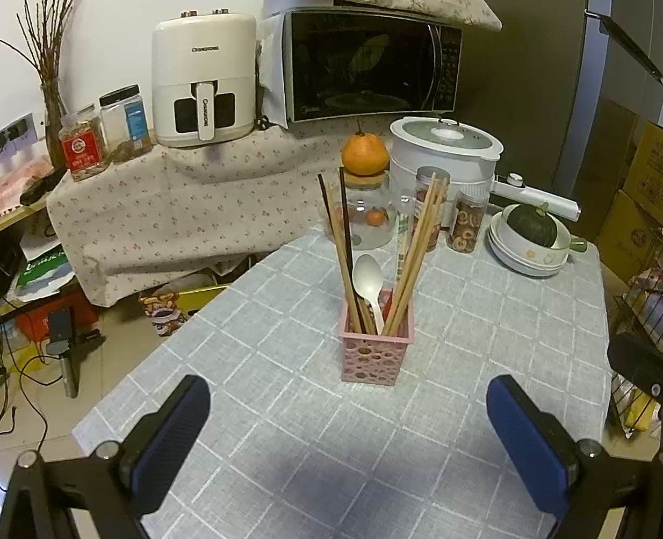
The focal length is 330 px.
> Tell me which of the grey checked tablecloth at (308, 484) and the surface at (66, 354) is more distant from the lens. Reply in plain English.
Given the grey checked tablecloth at (308, 484) and the surface at (66, 354), the farther one from the lens is the surface at (66, 354).
> Guess how far the pink perforated utensil holder at (375, 351) is from the lens. Measure in inches. Reply in plain English.
The camera sees the pink perforated utensil holder at (375, 351) at a depth of 13.4 inches.
> How far is the white plastic spoon at (368, 278) from where the picture was taken, in inches? Reply in plain English.
The white plastic spoon at (368, 278) lies at roughly 14.3 inches from the camera.
> Camera distance of the surface at (494, 350), in inches? Reply in plain English.
The camera depth at the surface at (494, 350) is 16.5 inches.
> Give me the depth of the surface at (353, 130). Measure in inches. Reply in plain English.
The distance from the camera to the surface at (353, 130) is 29.1 inches.
> Tell me which of the surface at (159, 208) and the surface at (460, 323) is more distant from the lens. Reply in plain English.
Between the surface at (159, 208) and the surface at (460, 323), the greater distance from the camera belongs to the surface at (159, 208).
